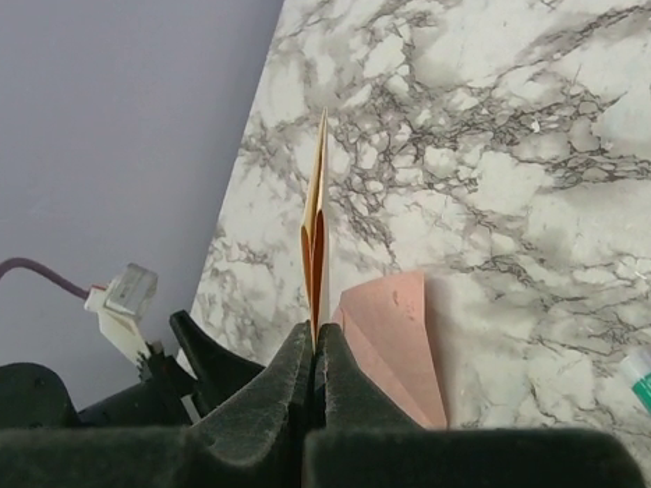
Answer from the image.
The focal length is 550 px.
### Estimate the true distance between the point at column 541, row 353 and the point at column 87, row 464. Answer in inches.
About 12.5 inches

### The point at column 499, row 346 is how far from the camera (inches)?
About 13.3 inches

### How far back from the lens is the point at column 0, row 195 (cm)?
About 65.9 centimetres

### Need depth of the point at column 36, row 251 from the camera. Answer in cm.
About 69.1 centimetres

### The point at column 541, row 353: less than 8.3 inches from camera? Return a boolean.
False

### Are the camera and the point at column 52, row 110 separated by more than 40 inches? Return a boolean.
False

